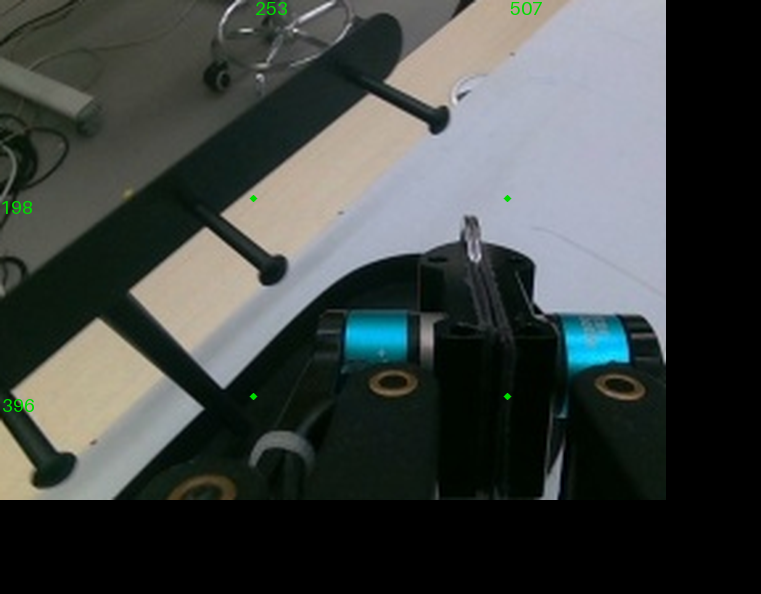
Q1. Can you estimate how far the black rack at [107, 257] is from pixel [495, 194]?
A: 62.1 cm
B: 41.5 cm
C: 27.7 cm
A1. C

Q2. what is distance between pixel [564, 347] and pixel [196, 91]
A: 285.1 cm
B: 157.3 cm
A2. B

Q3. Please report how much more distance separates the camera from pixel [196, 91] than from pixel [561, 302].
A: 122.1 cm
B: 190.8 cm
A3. A

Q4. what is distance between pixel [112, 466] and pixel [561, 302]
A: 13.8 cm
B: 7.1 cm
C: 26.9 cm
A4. C

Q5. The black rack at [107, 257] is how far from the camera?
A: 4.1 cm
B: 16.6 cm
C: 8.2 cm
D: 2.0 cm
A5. B

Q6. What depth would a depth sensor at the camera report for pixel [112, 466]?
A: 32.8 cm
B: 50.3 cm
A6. A

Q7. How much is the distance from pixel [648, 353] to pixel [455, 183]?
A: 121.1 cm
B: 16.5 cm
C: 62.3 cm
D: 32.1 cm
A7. D

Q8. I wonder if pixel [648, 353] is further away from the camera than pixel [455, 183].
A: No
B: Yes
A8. A

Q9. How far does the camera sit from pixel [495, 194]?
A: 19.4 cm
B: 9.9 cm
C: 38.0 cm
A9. C

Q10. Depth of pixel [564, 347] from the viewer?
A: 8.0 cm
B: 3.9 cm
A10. A

